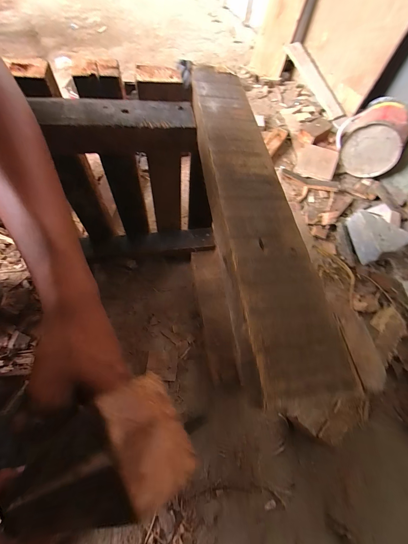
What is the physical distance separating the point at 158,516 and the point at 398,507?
1.366 feet

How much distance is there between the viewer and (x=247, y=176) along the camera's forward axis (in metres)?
0.216

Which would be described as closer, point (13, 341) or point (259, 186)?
point (259, 186)

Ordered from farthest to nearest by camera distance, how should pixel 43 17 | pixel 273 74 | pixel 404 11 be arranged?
pixel 43 17 > pixel 273 74 > pixel 404 11

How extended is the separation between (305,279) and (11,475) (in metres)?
0.410

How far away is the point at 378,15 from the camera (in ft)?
2.397

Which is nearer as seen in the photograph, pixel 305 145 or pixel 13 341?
pixel 13 341

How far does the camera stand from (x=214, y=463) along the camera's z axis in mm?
422

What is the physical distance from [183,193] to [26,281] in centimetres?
46.8

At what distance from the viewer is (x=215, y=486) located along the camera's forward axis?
40.6 centimetres

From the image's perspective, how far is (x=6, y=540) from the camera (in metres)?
0.253

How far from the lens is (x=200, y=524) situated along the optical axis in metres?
0.388

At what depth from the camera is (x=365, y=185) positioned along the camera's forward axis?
2.397 ft

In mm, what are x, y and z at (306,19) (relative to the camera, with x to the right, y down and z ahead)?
(381, -936, 875)

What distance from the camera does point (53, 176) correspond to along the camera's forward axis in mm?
220

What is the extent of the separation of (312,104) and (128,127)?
3.125 ft

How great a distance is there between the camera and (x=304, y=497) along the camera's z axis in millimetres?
406

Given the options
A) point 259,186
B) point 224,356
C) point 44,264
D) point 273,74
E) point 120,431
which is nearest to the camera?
point 120,431

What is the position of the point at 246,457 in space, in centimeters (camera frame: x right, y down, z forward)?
(7.7, 33.3, 42.4)

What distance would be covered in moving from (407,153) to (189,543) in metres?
1.084

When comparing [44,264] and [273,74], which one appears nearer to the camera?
[44,264]

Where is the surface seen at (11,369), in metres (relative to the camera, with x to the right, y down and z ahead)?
(-0.386, 0.195, 0.473)

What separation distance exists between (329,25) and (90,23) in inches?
46.01
